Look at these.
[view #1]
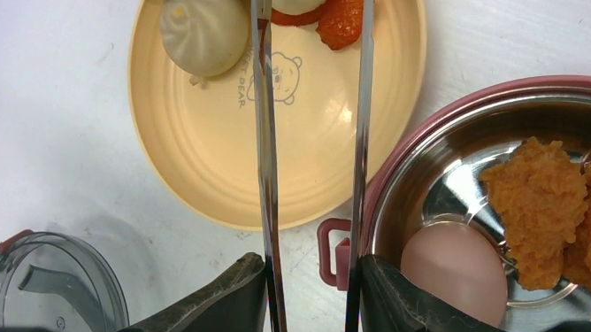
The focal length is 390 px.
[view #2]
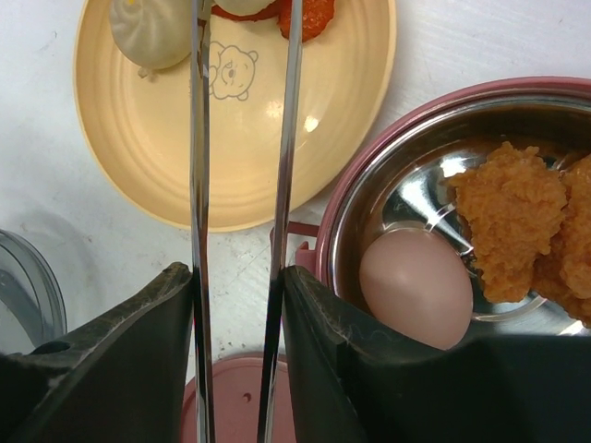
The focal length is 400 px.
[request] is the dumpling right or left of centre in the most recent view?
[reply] left
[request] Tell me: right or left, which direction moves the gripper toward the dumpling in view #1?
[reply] left
